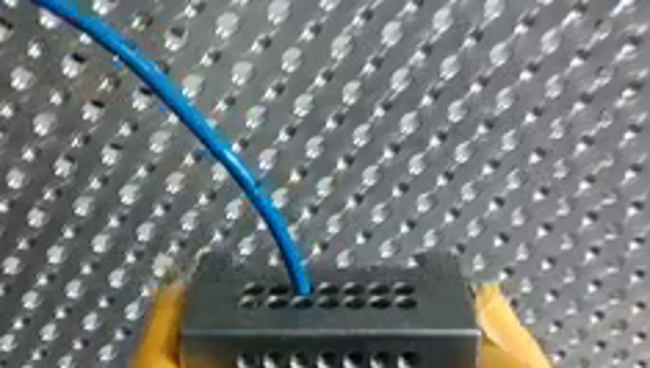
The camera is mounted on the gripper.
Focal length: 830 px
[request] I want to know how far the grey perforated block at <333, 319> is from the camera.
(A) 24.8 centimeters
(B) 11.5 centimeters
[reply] B
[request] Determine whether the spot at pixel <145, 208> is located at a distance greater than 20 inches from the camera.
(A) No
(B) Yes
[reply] A
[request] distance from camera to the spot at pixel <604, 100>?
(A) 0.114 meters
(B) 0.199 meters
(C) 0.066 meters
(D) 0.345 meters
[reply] D
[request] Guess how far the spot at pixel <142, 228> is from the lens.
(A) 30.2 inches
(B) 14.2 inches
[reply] B
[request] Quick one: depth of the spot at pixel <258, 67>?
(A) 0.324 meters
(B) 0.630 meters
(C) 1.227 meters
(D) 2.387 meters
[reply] A
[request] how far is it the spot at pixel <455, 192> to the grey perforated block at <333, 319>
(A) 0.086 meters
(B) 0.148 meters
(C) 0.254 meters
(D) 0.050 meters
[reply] C
